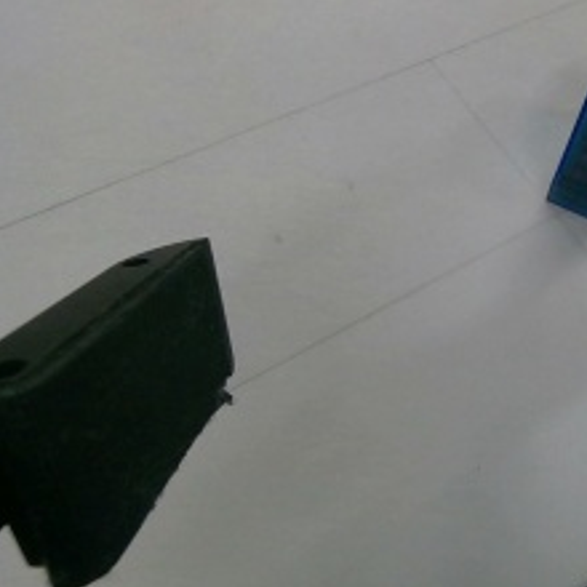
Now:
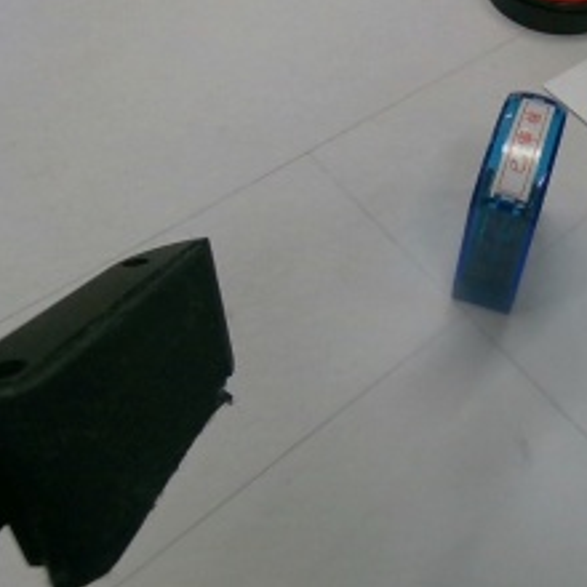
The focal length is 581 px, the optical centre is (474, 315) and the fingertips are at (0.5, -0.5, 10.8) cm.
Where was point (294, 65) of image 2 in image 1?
out of view
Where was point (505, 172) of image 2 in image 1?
out of view
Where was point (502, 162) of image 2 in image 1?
out of view
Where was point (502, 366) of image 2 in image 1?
[585, 265]
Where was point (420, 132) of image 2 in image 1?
[533, 55]
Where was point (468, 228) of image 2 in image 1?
[574, 133]
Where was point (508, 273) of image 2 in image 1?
out of view
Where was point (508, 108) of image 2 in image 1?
out of view
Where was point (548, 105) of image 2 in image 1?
out of view
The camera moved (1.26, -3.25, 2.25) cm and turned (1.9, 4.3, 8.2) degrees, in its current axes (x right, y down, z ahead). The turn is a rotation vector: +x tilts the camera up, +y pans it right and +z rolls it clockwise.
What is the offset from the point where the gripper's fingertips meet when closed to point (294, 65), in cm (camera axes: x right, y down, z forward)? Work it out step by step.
In image 1: out of view, so can't triangulate
Estimated depth: about 24.6 cm
Right of the camera = (x - centre x) * depth / focal length = (294 - 474) * 24.6 / 581 = -7.6 cm
Down from the camera = (y - centre y) * depth / focal length = (65 - 315) * 24.6 / 581 = -10.6 cm
Offset = (right, down, depth) - fingertips = (-7.6, -10.6, 24.6) - (0.5, -0.5, 10.8) = (-8.1, -10.1, 13.8) cm
Would the fingertips close on that exact spot? no
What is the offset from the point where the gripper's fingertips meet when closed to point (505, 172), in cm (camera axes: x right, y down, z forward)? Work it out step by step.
In image 1: out of view, so can't triangulate
Estimated depth: about 15.9 cm
Right of the camera = (x - centre x) * depth / focal length = (505 - 474) * 15.9 / 581 = 0.8 cm
Down from the camera = (y - centre y) * depth / focal length = (172 - 315) * 15.9 / 581 = -3.9 cm
Offset = (right, down, depth) - fingertips = (0.8, -3.9, 15.9) - (0.5, -0.5, 10.8) = (0.3, -3.4, 5.1) cm
Would the fingertips close on that exact spot? no
